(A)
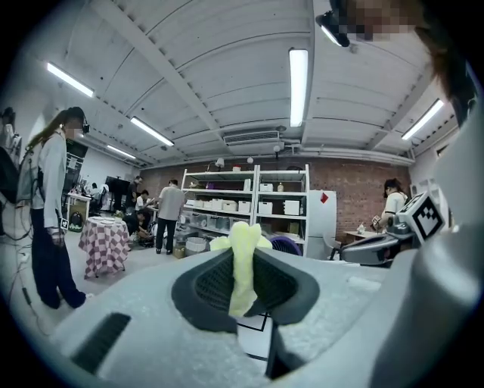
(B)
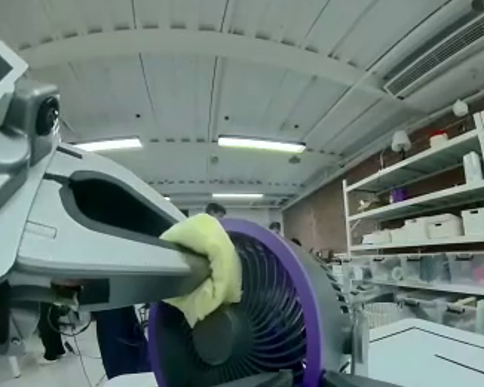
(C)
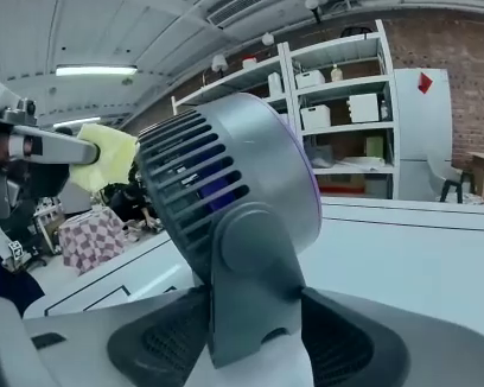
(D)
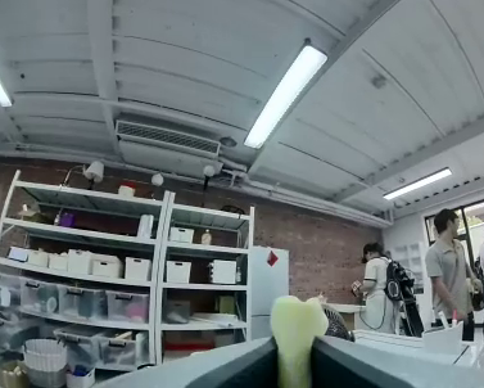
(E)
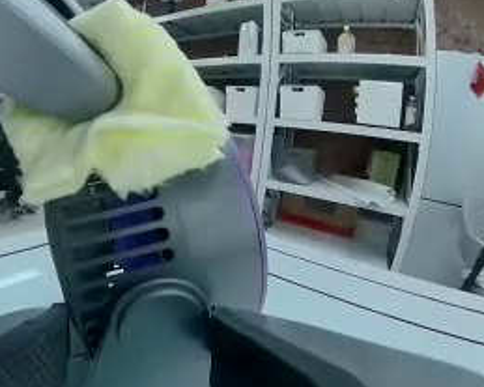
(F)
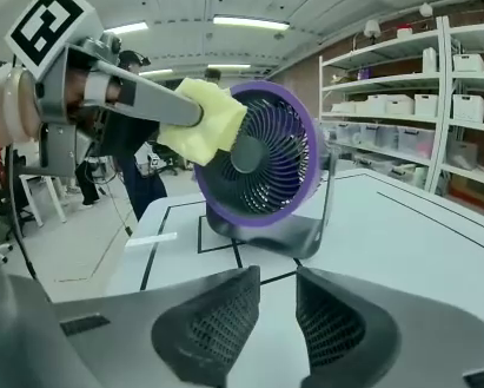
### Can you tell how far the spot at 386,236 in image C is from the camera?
0.7 feet

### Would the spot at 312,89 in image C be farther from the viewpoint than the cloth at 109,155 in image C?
yes

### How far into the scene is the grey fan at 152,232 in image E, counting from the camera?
0.4 feet

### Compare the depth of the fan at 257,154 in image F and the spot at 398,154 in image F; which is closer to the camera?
the fan at 257,154 in image F

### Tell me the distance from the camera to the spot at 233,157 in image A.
10.6 feet

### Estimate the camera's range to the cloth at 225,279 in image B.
0.4 feet

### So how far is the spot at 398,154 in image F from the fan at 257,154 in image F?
6.9 feet

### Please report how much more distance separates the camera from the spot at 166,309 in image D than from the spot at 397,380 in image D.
5.7 feet

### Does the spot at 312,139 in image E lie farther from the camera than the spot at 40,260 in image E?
yes

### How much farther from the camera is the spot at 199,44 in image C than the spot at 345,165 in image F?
2.4 feet

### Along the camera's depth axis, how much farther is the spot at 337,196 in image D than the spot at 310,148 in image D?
3.4 feet

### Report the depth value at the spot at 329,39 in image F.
8.5 feet

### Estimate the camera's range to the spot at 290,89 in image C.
5.6 feet

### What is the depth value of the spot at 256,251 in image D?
7.5 feet

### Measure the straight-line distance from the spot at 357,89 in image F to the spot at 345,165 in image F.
4.2 feet

